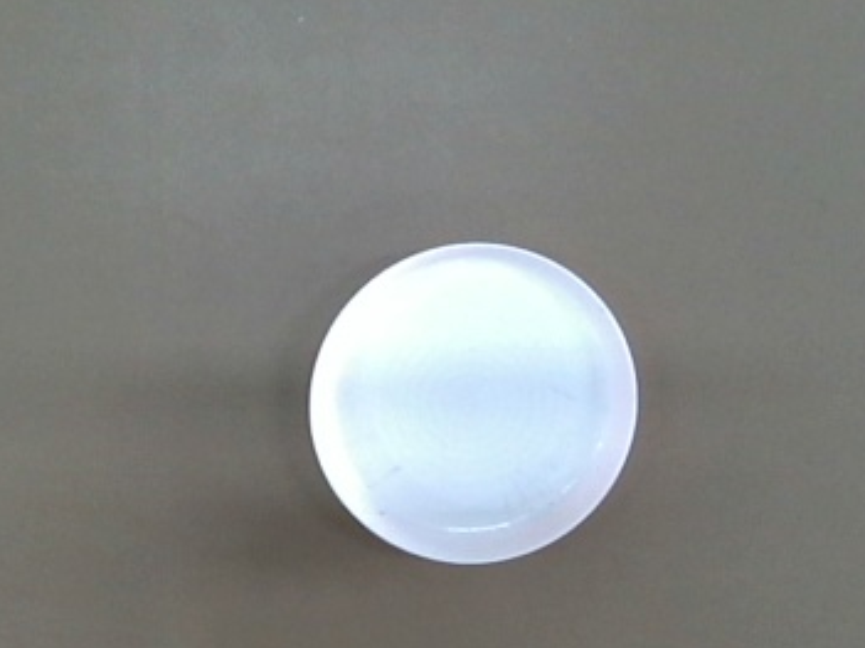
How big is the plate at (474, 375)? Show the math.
Real span ≈ 18.6 cm
Edges: (309, 404), (637, 404)
Span in pixels = 637 - 309 = 328 px
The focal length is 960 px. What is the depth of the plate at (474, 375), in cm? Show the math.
Distance = focal length * real span / span in pixels = 960 * 18.6 / 328 = 54.4 cm
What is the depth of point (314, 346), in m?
0.555
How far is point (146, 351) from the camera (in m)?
0.556
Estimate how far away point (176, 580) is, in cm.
58.1
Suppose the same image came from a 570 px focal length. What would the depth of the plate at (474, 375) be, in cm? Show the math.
Distance = focal length * real span / span in pixels = 570 * 18.6 / 328 = 32.3 cm
